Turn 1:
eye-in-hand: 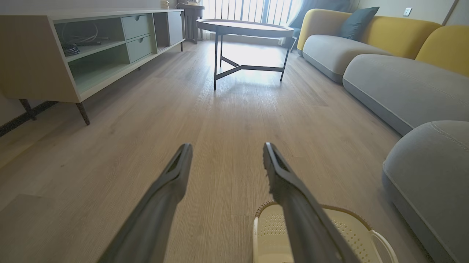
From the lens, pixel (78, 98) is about 85.6 centimeters away.
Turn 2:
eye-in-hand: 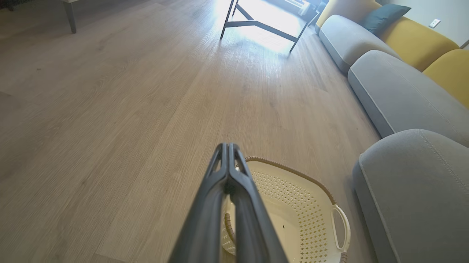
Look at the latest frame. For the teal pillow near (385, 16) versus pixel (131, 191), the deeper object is the teal pillow near (385, 16).
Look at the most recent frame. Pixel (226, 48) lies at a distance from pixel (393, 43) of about 185.3 centimeters.
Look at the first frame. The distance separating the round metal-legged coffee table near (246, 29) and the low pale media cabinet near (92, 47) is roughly 94.9 centimeters.
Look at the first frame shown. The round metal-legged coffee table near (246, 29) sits 123.1 centimeters from the camera.
